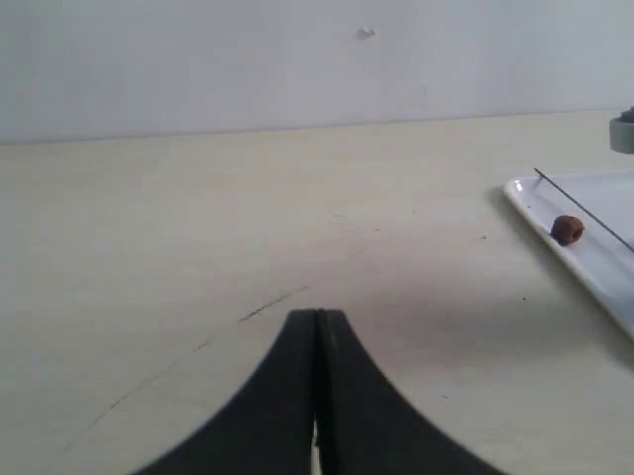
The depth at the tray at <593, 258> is 432 millimetres.
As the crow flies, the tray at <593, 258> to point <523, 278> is 73 millimetres.
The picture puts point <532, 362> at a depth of 340 millimetres.
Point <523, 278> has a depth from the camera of 413 millimetres.
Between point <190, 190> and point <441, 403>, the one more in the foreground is point <441, 403>.
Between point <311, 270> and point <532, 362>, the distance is 185 millimetres.
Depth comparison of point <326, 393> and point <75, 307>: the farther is point <75, 307>.
